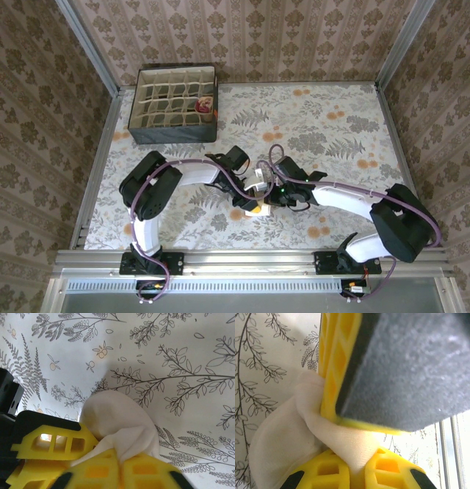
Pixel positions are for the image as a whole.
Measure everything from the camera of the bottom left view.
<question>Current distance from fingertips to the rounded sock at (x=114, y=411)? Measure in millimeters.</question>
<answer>30 millimeters</answer>
